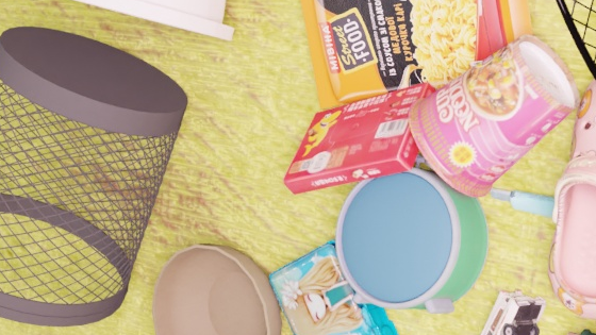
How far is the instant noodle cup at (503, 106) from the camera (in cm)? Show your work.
Opposite edges: (431, 169), (552, 50)
True size ≈ 13.4 cm
Size in the image = sqrt((552 - 431)^2 + (169 - 50)^2) = 170 px
Focal length ≈ 980 px
Depth = focal length * true size / size in the image = 980 * 13.4 / 170 = 77.2 cm
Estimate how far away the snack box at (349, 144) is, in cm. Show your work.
Opposite edges: (287, 187), (433, 87)
True size ≈ 15.5 cm
Size in the image = sqrt((433 - 287)^2 + (187 - 87)^2) = 177 px
Depth = focal length * true size / size in the image = 980 * 15.5 / 177 = 85.8 cm
